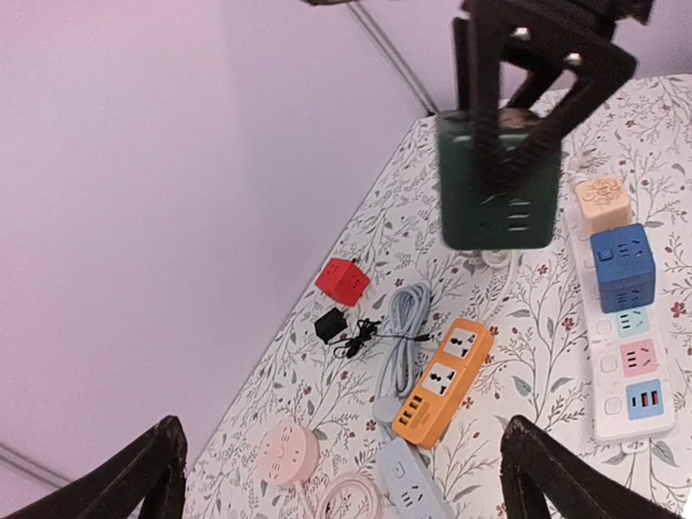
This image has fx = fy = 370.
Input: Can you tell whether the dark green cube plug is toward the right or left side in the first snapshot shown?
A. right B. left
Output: A
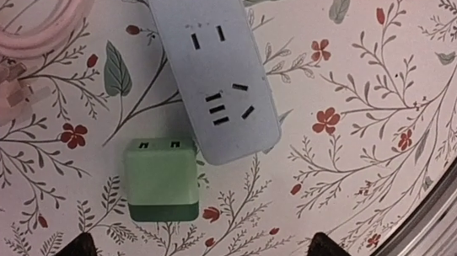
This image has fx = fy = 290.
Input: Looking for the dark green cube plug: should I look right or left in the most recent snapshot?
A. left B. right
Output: A
